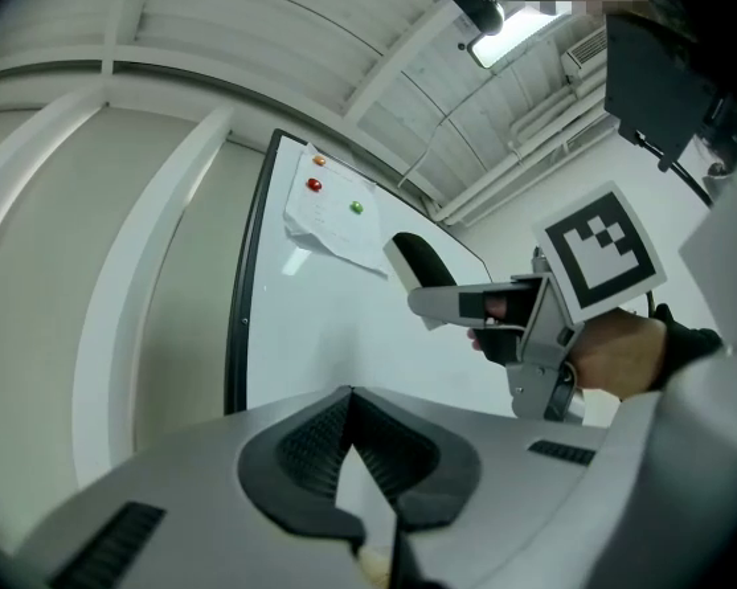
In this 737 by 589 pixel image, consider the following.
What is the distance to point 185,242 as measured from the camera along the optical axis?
557 mm

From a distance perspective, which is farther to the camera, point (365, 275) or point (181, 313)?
point (181, 313)

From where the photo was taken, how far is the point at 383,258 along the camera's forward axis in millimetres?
395

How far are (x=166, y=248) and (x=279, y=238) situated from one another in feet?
2.046

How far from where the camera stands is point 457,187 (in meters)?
1.998

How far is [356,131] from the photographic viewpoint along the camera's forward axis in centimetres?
119.6

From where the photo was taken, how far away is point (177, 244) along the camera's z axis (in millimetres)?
534

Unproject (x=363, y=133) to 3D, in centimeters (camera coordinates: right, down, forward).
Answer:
(-1.7, -117.0, 121.5)

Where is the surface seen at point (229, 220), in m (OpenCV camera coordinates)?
(-0.598, -0.325, 0.719)

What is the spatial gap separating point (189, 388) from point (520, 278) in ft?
2.414

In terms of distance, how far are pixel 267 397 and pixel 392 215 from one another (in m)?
0.501

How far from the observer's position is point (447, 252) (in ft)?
2.295

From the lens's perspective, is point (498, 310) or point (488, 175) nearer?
point (498, 310)

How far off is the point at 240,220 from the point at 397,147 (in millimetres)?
1487

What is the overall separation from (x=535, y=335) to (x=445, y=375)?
1.001 feet

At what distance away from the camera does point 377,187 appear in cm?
54.9

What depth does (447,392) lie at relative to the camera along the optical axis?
1.169ft

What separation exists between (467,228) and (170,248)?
2.560 meters

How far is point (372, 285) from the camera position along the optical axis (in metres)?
0.341

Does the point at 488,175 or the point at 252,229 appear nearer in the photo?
the point at 252,229

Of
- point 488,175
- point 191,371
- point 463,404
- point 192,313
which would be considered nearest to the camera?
point 463,404

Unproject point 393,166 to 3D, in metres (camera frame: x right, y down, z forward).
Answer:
(0.227, -1.081, 1.517)

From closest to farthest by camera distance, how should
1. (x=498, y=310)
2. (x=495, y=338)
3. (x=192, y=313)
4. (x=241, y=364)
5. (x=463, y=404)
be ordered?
(x=498, y=310) < (x=241, y=364) < (x=495, y=338) < (x=463, y=404) < (x=192, y=313)
